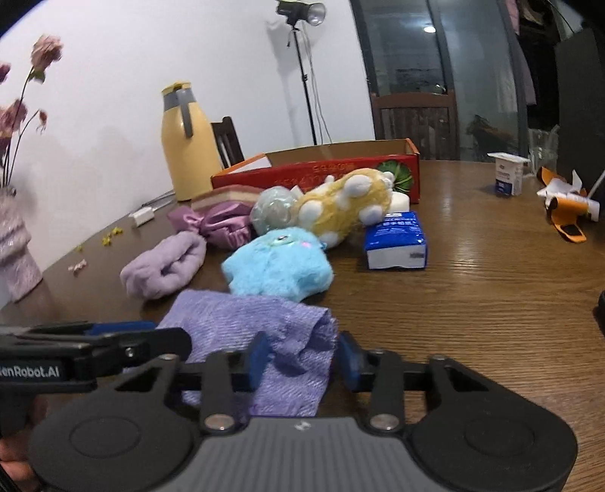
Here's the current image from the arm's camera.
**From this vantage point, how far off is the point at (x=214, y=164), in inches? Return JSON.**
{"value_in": 25.7}

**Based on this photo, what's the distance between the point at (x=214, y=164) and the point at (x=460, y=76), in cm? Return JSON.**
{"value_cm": 191.5}

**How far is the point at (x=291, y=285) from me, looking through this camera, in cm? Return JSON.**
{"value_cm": 20.2}

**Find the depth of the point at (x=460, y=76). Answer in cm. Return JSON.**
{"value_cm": 139.6}

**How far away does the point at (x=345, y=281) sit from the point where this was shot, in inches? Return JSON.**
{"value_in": 9.3}

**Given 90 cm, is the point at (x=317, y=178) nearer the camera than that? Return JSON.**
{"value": true}

